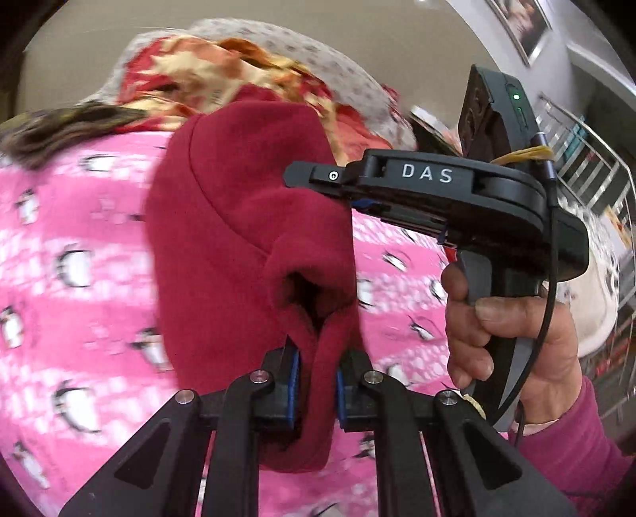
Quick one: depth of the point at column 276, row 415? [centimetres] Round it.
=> 7 centimetres or so.
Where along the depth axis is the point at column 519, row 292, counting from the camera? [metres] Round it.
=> I'd say 0.09 metres.
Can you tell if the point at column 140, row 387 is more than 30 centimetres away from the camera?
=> No.
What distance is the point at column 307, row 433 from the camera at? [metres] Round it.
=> Estimated at 0.09 metres.
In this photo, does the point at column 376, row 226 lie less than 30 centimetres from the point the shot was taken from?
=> No.
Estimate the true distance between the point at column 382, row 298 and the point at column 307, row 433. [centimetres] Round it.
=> Approximately 31 centimetres.
